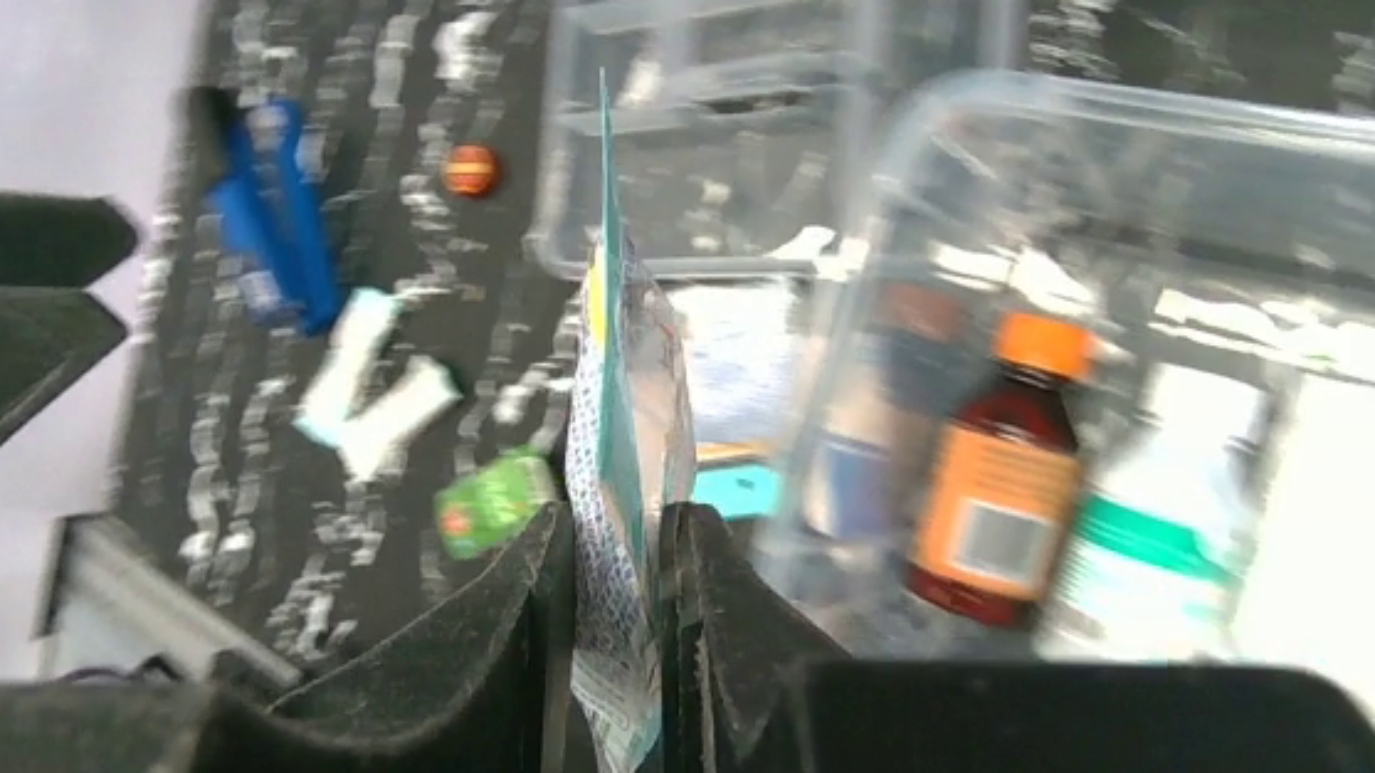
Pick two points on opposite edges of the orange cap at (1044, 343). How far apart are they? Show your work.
True span ≈ 2.8 cm
Endpoints: (1000, 333), (1089, 355)
Span in pixels = √((1089 − 1000)² + (355 − 333)²) = 92 px
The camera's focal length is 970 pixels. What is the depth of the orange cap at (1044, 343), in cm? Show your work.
Depth = focal length × true span / span in pixels = 970 × 2.8 / 92 = 29.5 cm
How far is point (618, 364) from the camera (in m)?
0.140
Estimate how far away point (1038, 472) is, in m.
0.300
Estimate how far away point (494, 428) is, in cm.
48.4
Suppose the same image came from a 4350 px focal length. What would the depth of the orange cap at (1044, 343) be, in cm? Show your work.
Depth = focal length × true span / span in pixels = 4350 × 2.8 / 92 = 132.4 cm
